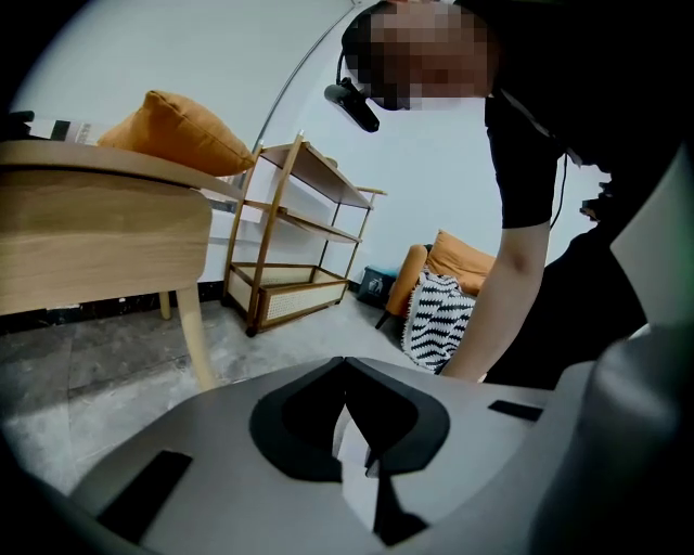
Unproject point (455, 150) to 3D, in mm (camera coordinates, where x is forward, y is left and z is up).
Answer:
(1116, -1026, 1195)

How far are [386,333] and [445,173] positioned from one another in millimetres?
1458

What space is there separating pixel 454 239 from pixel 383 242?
62.2cm

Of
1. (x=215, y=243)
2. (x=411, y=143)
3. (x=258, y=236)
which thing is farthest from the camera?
(x=411, y=143)

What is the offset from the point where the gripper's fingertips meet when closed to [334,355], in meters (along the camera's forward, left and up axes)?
(0.495, 0.050, -0.245)

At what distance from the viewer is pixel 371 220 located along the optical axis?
1510mm

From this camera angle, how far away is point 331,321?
850 mm

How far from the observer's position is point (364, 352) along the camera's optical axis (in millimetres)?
685

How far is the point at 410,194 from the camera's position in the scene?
135.2cm

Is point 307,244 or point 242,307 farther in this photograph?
point 307,244

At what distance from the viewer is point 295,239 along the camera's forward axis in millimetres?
922

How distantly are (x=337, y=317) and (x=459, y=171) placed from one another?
160.7cm

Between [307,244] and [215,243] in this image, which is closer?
[215,243]

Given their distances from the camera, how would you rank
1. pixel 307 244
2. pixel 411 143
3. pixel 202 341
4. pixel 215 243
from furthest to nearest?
1. pixel 411 143
2. pixel 307 244
3. pixel 215 243
4. pixel 202 341

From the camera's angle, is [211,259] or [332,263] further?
[332,263]

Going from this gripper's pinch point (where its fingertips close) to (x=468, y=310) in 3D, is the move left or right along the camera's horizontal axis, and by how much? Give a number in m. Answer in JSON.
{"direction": "right", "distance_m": 0.559}

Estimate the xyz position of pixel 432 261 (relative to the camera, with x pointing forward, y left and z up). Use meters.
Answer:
(1.156, -0.658, 0.129)

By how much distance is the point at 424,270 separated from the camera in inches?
40.59

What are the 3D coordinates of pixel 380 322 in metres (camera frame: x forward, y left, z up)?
(0.931, -0.204, -0.257)

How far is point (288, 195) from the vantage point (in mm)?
743

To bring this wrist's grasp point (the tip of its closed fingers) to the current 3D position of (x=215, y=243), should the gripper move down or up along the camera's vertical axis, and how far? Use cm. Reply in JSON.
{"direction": "up", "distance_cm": 18.9}

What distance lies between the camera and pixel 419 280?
0.79 metres

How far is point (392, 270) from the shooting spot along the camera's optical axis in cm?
142.4

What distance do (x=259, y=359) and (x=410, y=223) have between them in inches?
57.93

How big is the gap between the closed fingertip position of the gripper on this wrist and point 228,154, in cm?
28.1

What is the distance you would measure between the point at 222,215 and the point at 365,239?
4.056ft

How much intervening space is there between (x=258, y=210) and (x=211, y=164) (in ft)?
1.78
